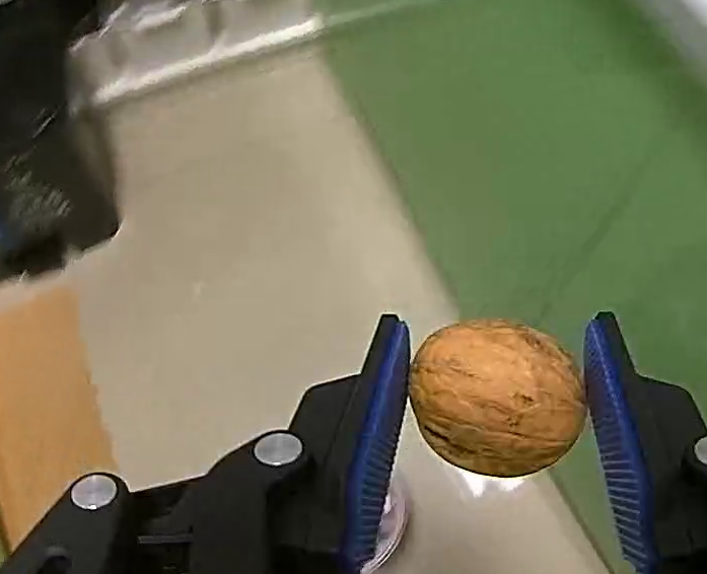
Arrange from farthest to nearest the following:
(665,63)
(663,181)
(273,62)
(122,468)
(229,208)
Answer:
(273,62) → (229,208) → (122,468) → (663,181) → (665,63)

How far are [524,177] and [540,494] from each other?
58.7cm

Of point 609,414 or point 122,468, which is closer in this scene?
point 609,414

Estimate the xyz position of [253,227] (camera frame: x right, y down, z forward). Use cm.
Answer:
(-18.9, -10.6, 116.0)

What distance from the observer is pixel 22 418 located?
1024 millimetres

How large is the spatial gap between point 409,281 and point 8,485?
2.779 ft

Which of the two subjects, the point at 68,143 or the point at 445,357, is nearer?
the point at 445,357

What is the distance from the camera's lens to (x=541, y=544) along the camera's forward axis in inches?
36.48

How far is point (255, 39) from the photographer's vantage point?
4.024ft

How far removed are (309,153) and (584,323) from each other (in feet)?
2.452

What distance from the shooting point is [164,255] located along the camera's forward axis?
114.4 cm

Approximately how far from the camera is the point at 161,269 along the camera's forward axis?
1133 millimetres

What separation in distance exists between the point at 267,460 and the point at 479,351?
4.8cm

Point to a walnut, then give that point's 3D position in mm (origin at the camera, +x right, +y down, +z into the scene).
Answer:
(498, 399), at (25, 21, 110)

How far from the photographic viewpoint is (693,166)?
0.354m

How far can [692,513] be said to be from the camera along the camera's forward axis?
0.227ft

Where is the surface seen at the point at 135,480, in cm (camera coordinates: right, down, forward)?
(-38.0, 33.4, 98.8)

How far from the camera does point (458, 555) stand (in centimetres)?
92.8
